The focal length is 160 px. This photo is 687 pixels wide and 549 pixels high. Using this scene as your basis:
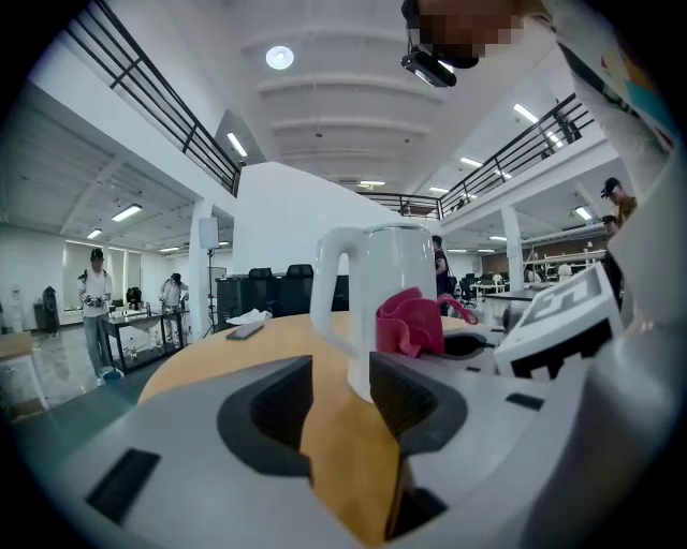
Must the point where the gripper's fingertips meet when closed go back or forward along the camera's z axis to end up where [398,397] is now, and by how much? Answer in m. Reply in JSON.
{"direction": "back", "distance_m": 0.035}

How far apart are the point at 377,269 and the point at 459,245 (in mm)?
7703

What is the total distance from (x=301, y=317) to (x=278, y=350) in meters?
0.419

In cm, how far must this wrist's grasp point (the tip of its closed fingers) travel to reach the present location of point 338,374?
24.3

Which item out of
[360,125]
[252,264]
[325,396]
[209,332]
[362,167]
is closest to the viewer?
[325,396]

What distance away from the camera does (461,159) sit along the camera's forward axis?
4.112 m

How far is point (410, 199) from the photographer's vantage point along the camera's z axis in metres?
5.290

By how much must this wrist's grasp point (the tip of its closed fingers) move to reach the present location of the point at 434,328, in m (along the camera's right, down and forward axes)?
(0.082, 0.000, 0.034)

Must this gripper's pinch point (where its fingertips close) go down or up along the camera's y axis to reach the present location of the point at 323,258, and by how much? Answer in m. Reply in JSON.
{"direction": "up", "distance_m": 0.075}

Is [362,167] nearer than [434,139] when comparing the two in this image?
No

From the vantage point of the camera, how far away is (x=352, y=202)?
3.206 m

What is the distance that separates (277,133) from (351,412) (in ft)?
21.336

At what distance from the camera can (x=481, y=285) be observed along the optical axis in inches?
215.39

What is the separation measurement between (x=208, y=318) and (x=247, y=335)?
8.441 feet

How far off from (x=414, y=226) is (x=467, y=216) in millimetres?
5488

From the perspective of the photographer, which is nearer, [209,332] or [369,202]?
[209,332]

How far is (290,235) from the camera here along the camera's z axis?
118.66 inches

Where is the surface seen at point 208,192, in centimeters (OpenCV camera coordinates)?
(-234.2, -144.3, 216.8)

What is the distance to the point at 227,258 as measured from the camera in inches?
162.84

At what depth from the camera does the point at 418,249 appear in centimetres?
21.1

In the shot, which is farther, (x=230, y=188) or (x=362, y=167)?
(x=362, y=167)

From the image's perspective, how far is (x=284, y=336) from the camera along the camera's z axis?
54.4cm

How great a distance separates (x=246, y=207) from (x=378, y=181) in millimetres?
5358

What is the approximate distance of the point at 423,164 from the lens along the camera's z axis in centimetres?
503.3

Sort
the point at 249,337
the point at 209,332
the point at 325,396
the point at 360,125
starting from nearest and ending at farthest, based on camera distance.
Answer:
1. the point at 325,396
2. the point at 249,337
3. the point at 209,332
4. the point at 360,125

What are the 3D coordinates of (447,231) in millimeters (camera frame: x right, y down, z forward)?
(3559, -1502, 4894)

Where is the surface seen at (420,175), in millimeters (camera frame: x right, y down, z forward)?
(3016, -3901, 5400)
